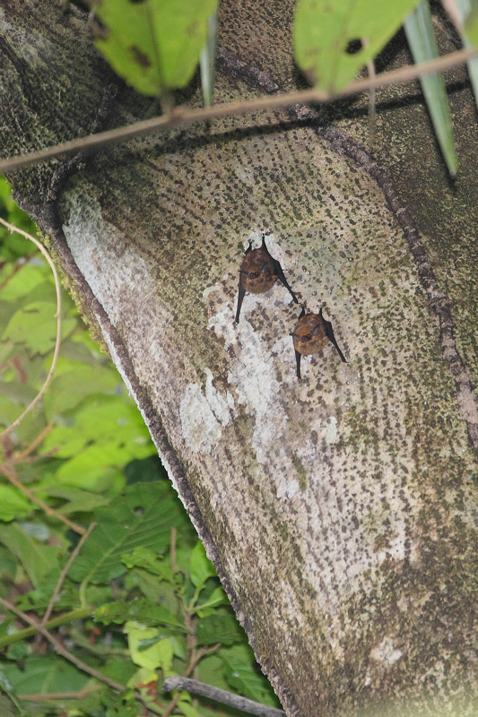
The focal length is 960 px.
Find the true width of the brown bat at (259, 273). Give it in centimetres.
I'd say 3.7 cm.

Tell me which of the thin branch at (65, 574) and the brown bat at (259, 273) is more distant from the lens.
The thin branch is further away.

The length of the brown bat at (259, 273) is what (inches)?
My estimate is 2.2 in.

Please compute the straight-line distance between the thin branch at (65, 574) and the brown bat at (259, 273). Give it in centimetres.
That's roughly 52.2 cm.

